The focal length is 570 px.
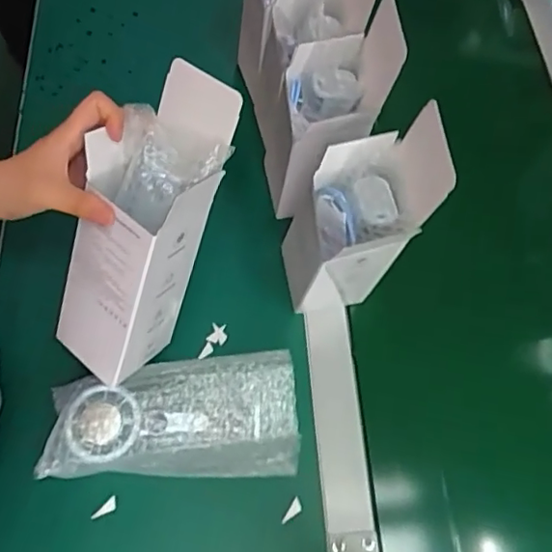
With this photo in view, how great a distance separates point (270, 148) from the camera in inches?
24.68

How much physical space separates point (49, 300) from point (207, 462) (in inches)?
8.05

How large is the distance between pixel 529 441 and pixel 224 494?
1.945 feet

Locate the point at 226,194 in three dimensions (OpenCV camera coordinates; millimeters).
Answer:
(-58, -98, 649)

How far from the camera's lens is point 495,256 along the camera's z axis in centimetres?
96.8

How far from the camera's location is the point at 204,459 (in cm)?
50.0

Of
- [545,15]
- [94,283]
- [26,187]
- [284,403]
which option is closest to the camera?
[26,187]

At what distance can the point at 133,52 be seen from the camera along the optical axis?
25.76 inches

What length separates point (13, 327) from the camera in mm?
542

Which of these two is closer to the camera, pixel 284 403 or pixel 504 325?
pixel 284 403

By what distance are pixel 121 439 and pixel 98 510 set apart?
0.081 metres

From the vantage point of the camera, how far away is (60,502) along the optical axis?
1.657ft

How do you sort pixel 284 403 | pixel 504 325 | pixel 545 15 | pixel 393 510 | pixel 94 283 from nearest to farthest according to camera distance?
pixel 94 283, pixel 284 403, pixel 545 15, pixel 504 325, pixel 393 510

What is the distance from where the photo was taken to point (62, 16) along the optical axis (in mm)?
656

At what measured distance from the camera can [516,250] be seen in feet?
3.044

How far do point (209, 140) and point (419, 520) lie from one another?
87.5 centimetres

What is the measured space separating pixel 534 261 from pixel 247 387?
59.3 centimetres

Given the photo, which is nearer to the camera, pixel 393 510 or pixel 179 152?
pixel 179 152

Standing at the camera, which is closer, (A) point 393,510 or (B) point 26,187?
(B) point 26,187

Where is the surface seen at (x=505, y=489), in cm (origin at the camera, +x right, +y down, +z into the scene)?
(35.9, 32.5, 96.6)

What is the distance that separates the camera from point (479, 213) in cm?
101.0

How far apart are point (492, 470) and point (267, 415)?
2.064 ft

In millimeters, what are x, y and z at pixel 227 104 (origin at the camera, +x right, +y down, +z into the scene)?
(-35, -122, 386)
